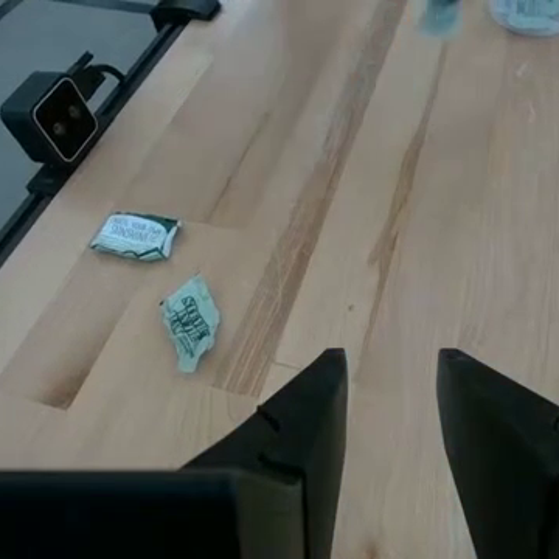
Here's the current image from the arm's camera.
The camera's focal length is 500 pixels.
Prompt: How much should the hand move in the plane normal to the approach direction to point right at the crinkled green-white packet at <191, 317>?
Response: 9.3 centimeters to the left, then 6.0 centimeters down

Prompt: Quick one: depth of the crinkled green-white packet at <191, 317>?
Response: 27.7 centimeters

